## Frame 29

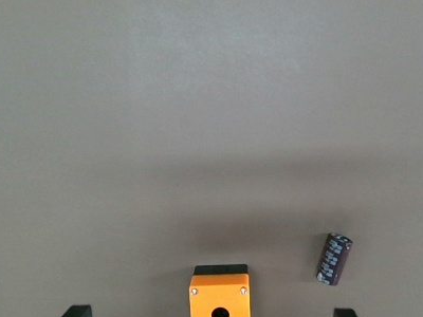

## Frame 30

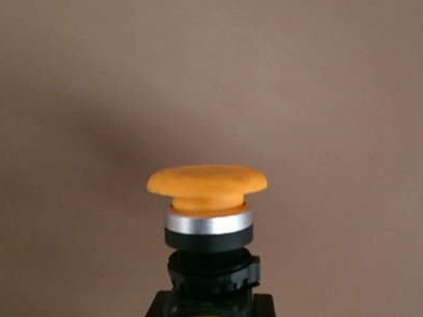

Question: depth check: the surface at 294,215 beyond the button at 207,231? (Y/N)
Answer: Y

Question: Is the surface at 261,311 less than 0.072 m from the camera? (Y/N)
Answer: N

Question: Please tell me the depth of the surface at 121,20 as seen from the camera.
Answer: I'd estimate 0.381 m.

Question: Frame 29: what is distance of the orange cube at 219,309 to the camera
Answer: Depth: 0.501 m.

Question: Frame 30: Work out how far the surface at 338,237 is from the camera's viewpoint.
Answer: It's roughly 0.428 m from the lens.

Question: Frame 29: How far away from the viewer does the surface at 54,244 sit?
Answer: The depth is 0.554 m.

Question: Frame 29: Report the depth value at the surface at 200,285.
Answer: Looks like 0.485 m.

